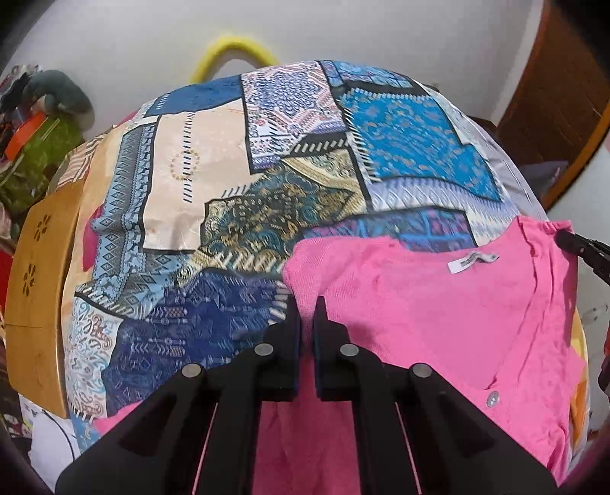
**Question:** How far off is the patchwork bedspread seen at (x=236, y=182) from the pink cardigan seen at (x=438, y=316)? Use millimeters.
**Answer:** 302

**Question:** Compute the norm of the vector from pixel (x=387, y=149) to pixel (x=424, y=335). Use millimeters.
**Answer:** 249

**Question:** From where this photo was taken, how far away is the pink cardigan seen at (x=438, y=316)? Use millimeters.
**Answer:** 130

**Question:** Given the patchwork bedspread seen at (x=236, y=182) and pixel (x=424, y=335), return the one farther from the camera.
**Answer:** patchwork bedspread seen at (x=236, y=182)

**Question:** How far from the camera would you say pixel (x=428, y=304) is? Use millimeters.
**Answer:** 134

**Question:** Is pixel (x=490, y=181) further back in the scene than pixel (x=463, y=77)? Reply YES or NO.
**Answer:** NO

**Question:** How distant is pixel (x=428, y=304) from pixel (x=463, y=77)? Use millimeters.
**Answer:** 1926

**Question:** Need to know if pixel (x=399, y=145) is further from the camera than pixel (x=140, y=280). Reply YES or NO.
**Answer:** YES

